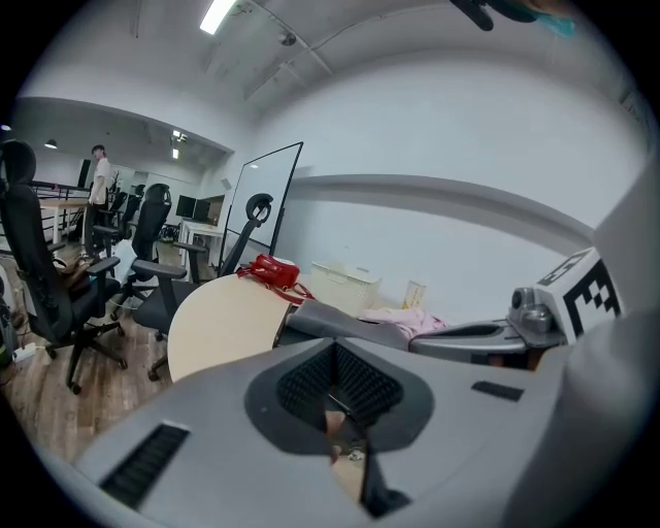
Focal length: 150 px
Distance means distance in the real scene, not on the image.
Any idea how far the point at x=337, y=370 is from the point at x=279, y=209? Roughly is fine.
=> approx. 1.21 meters
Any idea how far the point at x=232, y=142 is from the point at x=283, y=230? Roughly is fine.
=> approx. 2.14 meters
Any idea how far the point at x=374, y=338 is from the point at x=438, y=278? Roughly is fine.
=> approx. 0.75 meters
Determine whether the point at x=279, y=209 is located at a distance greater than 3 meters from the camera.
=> no
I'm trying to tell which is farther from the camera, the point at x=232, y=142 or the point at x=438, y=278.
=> the point at x=232, y=142
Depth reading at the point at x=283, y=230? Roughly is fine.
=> approx. 1.61 meters
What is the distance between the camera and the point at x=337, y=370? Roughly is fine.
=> approx. 0.10 meters
